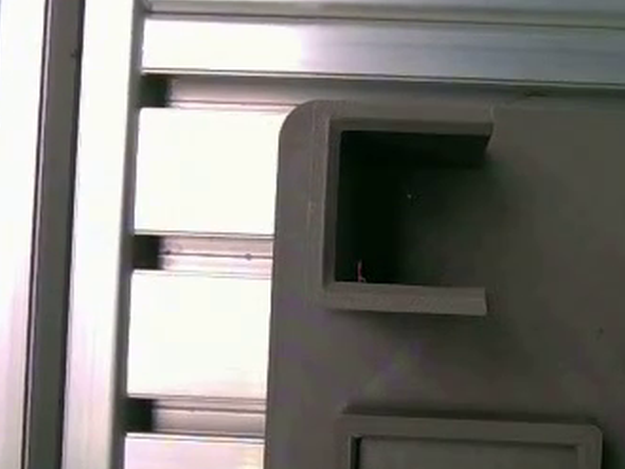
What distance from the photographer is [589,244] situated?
16.5 cm

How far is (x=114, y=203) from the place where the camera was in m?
0.191

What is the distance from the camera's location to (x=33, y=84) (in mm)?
195

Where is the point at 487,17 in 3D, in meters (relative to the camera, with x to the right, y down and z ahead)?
(0.043, -0.053, 0.180)

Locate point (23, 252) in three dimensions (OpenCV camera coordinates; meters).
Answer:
(-0.069, 0.005, 0.193)

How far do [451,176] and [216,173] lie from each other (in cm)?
5.7

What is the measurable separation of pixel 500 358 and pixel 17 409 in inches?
4.59

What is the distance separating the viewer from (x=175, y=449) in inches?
7.32

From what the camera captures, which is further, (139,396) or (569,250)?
(139,396)

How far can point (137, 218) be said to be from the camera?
0.190 metres

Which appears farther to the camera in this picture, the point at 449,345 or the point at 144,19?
the point at 144,19

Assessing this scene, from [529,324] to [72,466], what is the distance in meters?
0.115

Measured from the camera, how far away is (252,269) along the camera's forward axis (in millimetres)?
187

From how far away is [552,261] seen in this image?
0.167 meters

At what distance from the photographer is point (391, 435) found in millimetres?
161

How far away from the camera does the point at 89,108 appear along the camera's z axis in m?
0.193

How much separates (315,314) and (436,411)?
3.6 centimetres

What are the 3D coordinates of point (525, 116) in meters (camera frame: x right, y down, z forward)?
(0.049, -0.028, 0.170)

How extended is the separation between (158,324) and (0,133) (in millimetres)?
61

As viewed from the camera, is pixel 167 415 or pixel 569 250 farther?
pixel 167 415

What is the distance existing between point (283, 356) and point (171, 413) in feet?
0.113
